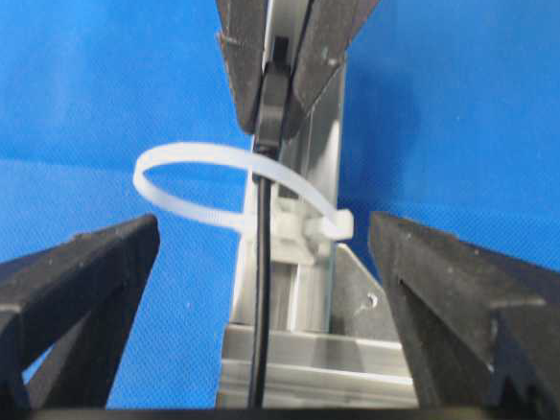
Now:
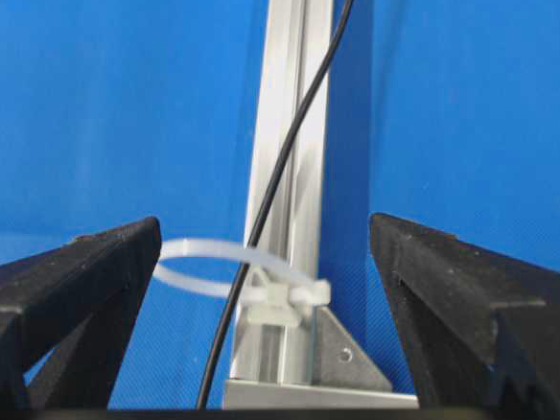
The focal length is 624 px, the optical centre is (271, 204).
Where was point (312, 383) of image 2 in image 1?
[328, 330]
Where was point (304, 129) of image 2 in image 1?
hidden
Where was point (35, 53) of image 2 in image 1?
out of view
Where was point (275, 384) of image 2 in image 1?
[284, 331]
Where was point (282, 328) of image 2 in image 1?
[294, 266]
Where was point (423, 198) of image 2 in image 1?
[457, 129]
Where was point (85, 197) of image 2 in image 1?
[66, 117]
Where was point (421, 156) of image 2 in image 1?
[455, 83]
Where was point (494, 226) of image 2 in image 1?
[539, 164]
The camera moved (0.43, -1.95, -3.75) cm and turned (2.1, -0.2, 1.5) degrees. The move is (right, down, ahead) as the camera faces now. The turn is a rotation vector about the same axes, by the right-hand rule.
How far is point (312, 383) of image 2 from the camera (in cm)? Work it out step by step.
Match in image 1: (328, 330)
Lens distortion: small
Corrected for the turn = (328, 330) rotated by (-2.1, 0.2, -1.5) degrees = (334, 352)
Shift in y = 352 - 383 = -31 px
Pixels from centre = 352 - 204 = 148 px
Depth = (focal length * move down - pixels from centre * move ahead) / shift = (624 * (-1.95) - 148 * (-3.75)) / (-31) = (-1216.8 - (-555)) / (-31) = -661.8 / (-31) = 21.3 cm
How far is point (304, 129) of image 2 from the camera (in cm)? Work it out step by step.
Match in image 1: hidden, so can't triangulate
Depth: about 26.3 cm
